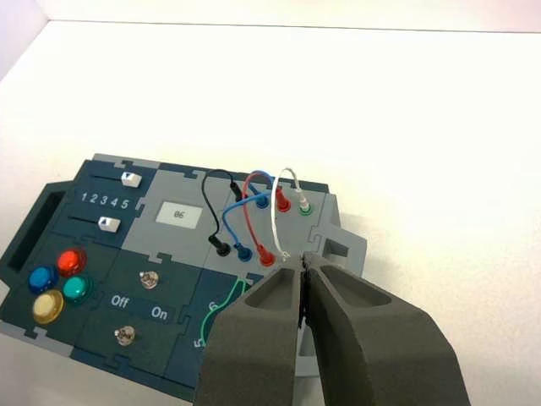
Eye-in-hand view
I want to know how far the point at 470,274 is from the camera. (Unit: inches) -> about 14.7 inches
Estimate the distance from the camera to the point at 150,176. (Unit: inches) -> about 16.6 inches
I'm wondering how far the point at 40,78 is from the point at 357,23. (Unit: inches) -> about 24.3 inches
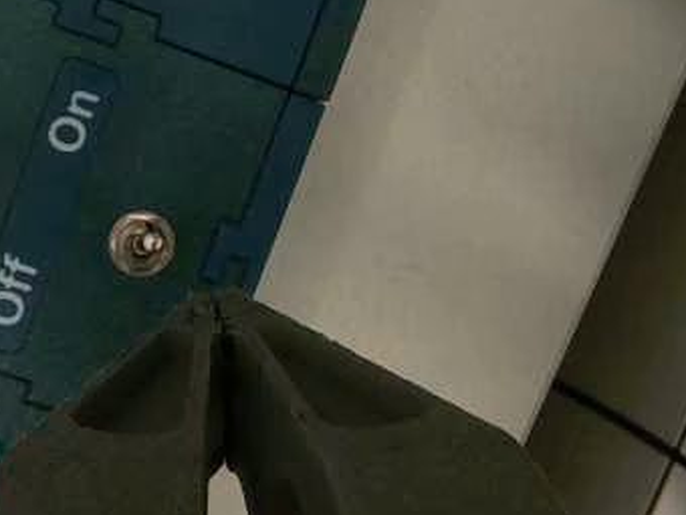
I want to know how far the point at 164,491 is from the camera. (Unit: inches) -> about 3.1 inches
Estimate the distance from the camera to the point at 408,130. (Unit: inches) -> about 12.9 inches
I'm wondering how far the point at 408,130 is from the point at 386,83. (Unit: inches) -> about 0.8 inches
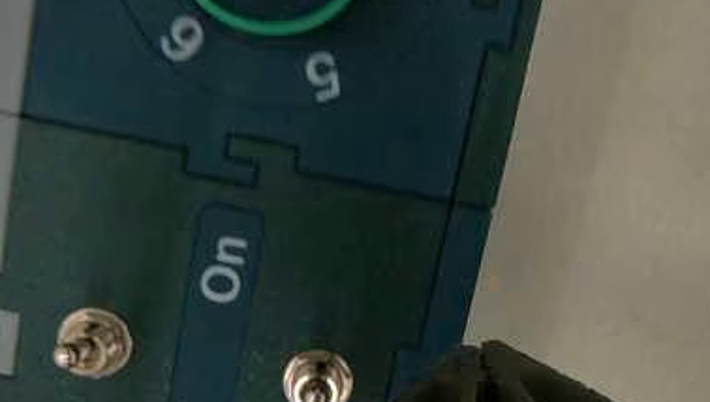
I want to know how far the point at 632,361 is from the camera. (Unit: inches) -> about 11.4 inches
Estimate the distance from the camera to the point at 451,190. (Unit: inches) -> about 7.6 inches
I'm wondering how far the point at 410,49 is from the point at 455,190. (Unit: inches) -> about 1.4 inches
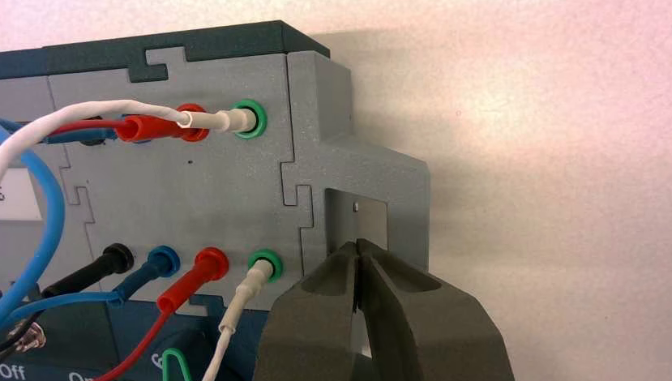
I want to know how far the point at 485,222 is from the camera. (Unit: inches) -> about 8.0 inches
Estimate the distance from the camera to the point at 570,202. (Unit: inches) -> about 7.5 inches
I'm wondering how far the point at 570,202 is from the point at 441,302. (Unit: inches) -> about 6.0 inches
